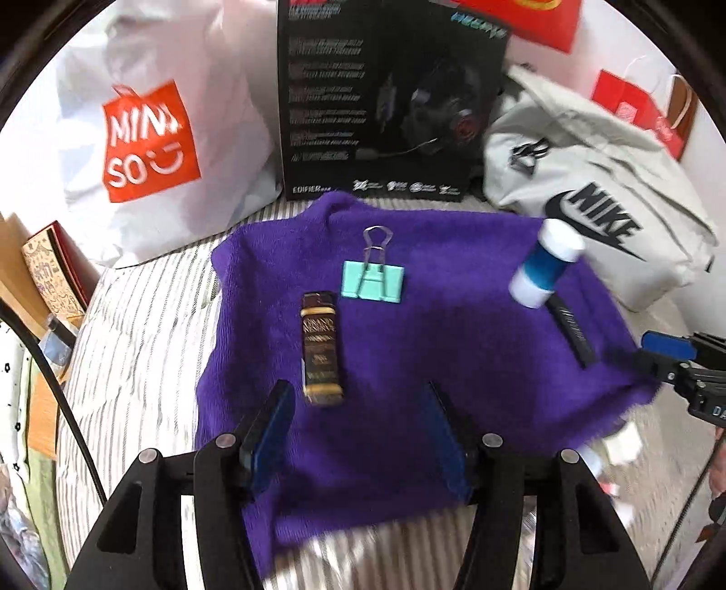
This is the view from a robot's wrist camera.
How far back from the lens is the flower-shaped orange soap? This image doesn't seem to have a flower-shaped orange soap in it.
Looking at this photo, what's the depth of pixel 541,183? ~23 cm
Where in the image do you see the blue-and-white jar, and how far from the camera (in cm)? 547,263, 17 cm
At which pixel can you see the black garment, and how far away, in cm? I'd need a view that shows the black garment, and this one doesn't.
Depth estimate for the black headset box, please. ~19 cm
For this image, determine the depth of pixel 148,302. ~19 cm
